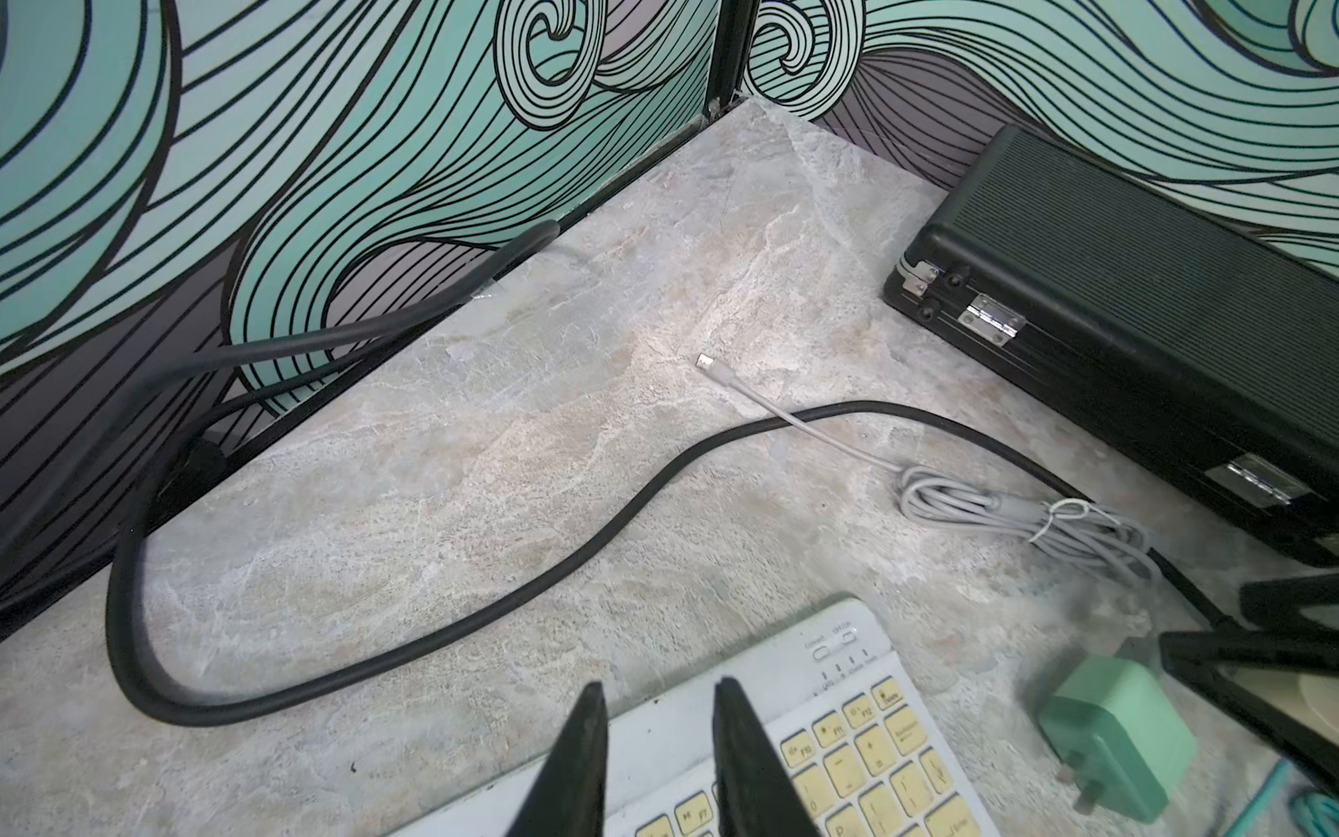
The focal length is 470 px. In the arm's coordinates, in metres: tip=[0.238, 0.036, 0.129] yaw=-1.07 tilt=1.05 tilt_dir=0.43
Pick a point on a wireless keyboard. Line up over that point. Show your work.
Wireless keyboard: at (867, 757)
Going straight down, the gripper lands at: (624, 725)
Gap right in the picture ~ 0.107 m
Gap up in the picture ~ -0.011 m
Picture right, in the arm's axes = (cos(yaw), sin(yaw)) = (cos(-1.07), sin(-1.07)) = (0.480, -0.877)
Picture up, in the arm's axes = (-sin(yaw), cos(yaw)) = (0.877, 0.480)
Move = gap right * picture right + gap up * picture up = 0.107 * (0.480, -0.877) + (-0.011) * (0.877, 0.480) = (0.042, -0.099) m
New position = tip + move = (0.238, 0.036) + (0.042, -0.099) = (0.280, -0.063) m
Distance to move = sqrt(0.042**2 + (-0.099)**2) = 0.108 m
Lined up to begin with (within 0.02 m)? 0.108 >= 0.02, so no
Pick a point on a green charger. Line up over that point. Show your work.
Green charger: at (1118, 734)
Going straight down, the gripper lands at: (624, 725)
Gap right in the picture ~ 0.208 m
Gap up in the picture ~ -0.003 m
Picture right, in the arm's axes = (cos(yaw), sin(yaw)) = (cos(-1.07), sin(-1.07)) = (0.480, -0.877)
Picture up, in the arm's axes = (-sin(yaw), cos(yaw)) = (0.877, 0.480)
Move = gap right * picture right + gap up * picture up = 0.208 * (0.480, -0.877) + (-0.003) * (0.877, 0.480) = (0.097, -0.184) m
New position = tip + move = (0.238, 0.036) + (0.097, -0.184) = (0.335, -0.148) m
Distance to move = sqrt(0.097**2 + (-0.184)**2) = 0.208 m
Lined up to begin with (within 0.02 m)? 0.208 >= 0.02, so no
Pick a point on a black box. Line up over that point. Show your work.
Black box: at (1141, 315)
Going straight down, the gripper lands at: (624, 725)
Gap right in the picture ~ 0.306 m
Gap up in the picture ~ 0.202 m
Picture right, in the arm's axes = (cos(yaw), sin(yaw)) = (cos(-1.07), sin(-1.07)) = (0.480, -0.877)
Picture up, in the arm's axes = (-sin(yaw), cos(yaw)) = (0.877, 0.480)
Move = gap right * picture right + gap up * picture up = 0.306 * (0.480, -0.877) + 0.202 * (0.877, 0.480) = (0.324, -0.171) m
New position = tip + move = (0.238, 0.036) + (0.324, -0.171) = (0.562, -0.135) m
Distance to move = sqrt(0.324**2 + (-0.171)**2) = 0.366 m
Lined up to begin with (within 0.02 m)? 0.366 >= 0.02, so no
